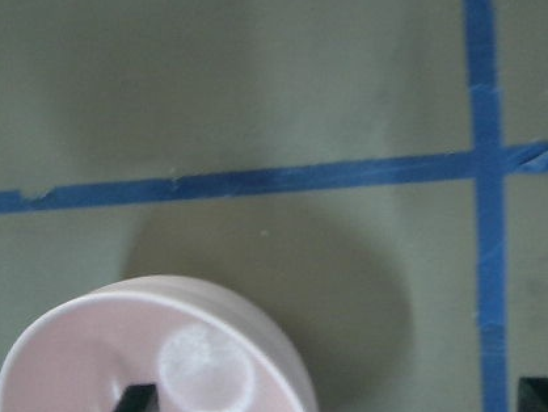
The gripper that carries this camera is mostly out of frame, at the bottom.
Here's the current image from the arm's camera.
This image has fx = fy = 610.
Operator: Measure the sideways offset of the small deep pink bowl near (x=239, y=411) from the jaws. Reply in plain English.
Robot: Roughly 3.4 cm left for the small deep pink bowl near (x=239, y=411).
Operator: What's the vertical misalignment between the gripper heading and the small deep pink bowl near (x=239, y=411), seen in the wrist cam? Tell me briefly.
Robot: Offset is 5.0 cm down.
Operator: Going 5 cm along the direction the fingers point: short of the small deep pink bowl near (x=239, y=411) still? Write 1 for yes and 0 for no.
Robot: 1
